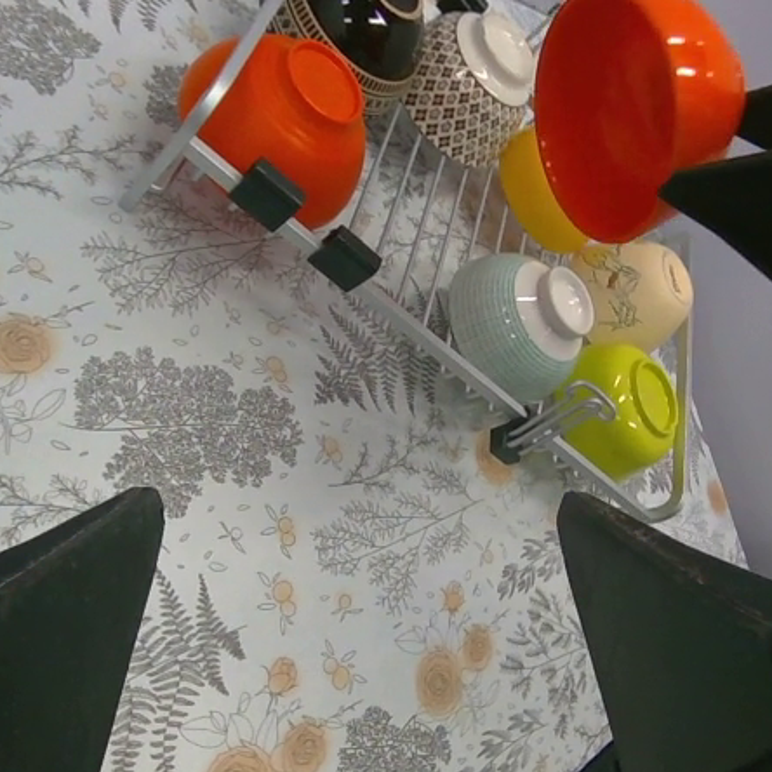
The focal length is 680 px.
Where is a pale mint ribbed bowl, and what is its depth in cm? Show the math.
Pixel: (492, 339)
Opposite edges: (475, 262), (536, 400)
Span in the image = sqrt((536 - 475)^2 + (400 - 262)^2) = 151 px
Physical span ≈ 10.1 cm
Distance from the camera = focal length * physical span / span in the image = 680 * 10.1 / 151 = 45.5 cm
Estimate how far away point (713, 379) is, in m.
0.774
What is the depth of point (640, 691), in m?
0.107
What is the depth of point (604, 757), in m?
0.510
